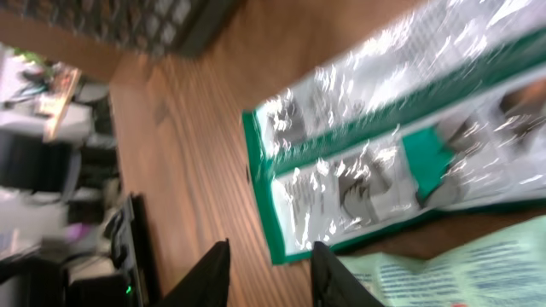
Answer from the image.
What two moves in the plane perpendicular to the gripper's axis would put the TCP in line with the pale green packet near (488, 273), in cm? Round it. Number only. Count right and up as positive. Answer: +10, -3
How far in front of the tool tip does the pale green packet near (488, 273) sit along the gripper's axis, ignoring sideways offset, in cm? Round it. Number only. Answer: 2
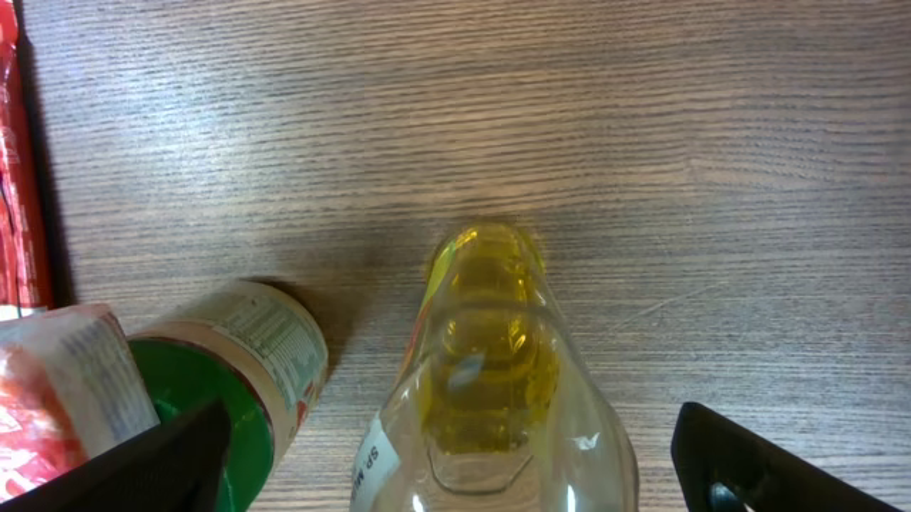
How far in front of the tool tip does the green-lidded jar near (235, 349) sit along the gripper's axis, ignoring sideways offset, in cm? Round it. Number only. Answer: 5
